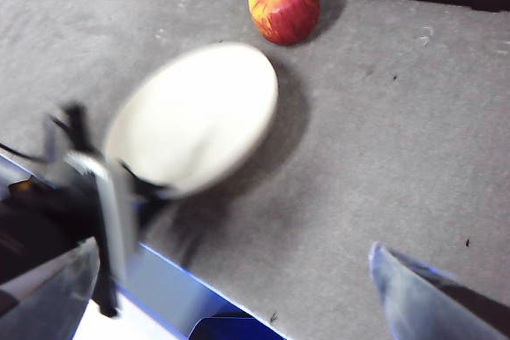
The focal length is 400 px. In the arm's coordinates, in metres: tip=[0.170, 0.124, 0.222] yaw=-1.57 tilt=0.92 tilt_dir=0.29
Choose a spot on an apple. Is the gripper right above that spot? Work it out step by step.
Apple: at (284, 5)
Where the gripper would land: (332, 334)
Error right in the image ≈ -0.005 m
Error up in the image ≈ 0.292 m
Image right, in the arm's axes = (cos(yaw), sin(yaw)) = (cos(-1.57), sin(-1.57)) = (0.001, -1.000)
Image up, in the arm's axes = (-sin(yaw), cos(yaw)) = (1.000, 0.001)
Move = error right × image right + error up × image up = -0.005 × (0.001, -1.000) + 0.292 × (1.000, 0.001) = (0.292, 0.005) m
Goal = tip + move = (0.170, 0.124) + (0.292, 0.005) = (0.462, 0.129) m
Distance to move = √(0.292² + 0.005²) = 0.292 m
Lined up (within 0.02 m)? 0.292 ≥ 0.02, so no
